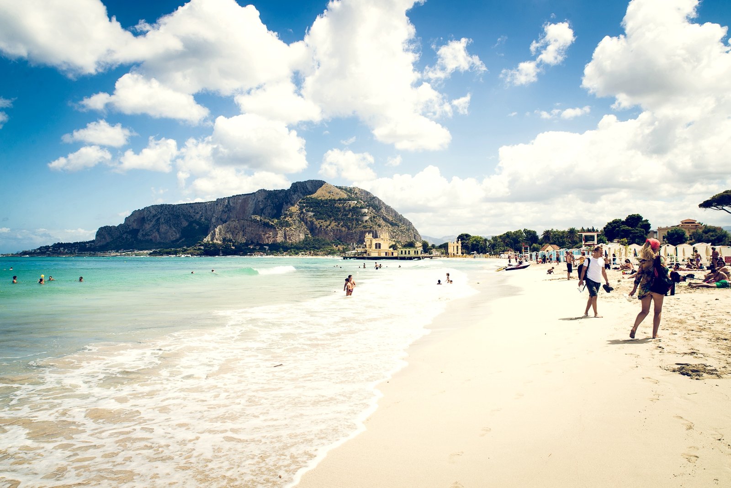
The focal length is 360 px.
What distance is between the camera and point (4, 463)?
12.6ft

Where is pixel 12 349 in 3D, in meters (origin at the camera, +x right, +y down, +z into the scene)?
(-8.67, 2.60, 8.85)

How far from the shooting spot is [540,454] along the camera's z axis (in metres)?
3.40

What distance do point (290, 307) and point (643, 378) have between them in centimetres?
1341

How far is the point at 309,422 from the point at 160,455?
1.66 metres

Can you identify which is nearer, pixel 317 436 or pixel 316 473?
pixel 316 473

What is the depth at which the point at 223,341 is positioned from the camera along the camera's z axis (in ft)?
31.4

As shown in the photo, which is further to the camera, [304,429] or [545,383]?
[545,383]

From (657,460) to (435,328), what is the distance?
791cm

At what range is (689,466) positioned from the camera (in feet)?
9.67

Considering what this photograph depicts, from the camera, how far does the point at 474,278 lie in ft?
125

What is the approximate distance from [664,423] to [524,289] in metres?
19.8

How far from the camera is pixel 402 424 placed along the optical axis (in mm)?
4340

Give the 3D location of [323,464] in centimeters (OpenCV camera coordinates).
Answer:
(-42, 218, 355)

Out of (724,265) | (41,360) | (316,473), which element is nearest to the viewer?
(316,473)

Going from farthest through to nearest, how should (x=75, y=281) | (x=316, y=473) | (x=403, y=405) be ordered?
1. (x=75, y=281)
2. (x=403, y=405)
3. (x=316, y=473)

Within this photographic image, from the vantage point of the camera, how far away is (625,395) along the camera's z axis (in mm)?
4488

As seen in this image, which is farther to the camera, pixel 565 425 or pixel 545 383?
pixel 545 383

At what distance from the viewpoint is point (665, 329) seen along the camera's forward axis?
24.7 feet

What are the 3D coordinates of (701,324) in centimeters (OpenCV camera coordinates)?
(720, 172, 773)

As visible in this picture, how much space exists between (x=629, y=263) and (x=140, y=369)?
111 feet

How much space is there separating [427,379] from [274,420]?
2.58 meters

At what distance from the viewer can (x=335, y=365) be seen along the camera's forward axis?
7.11 metres
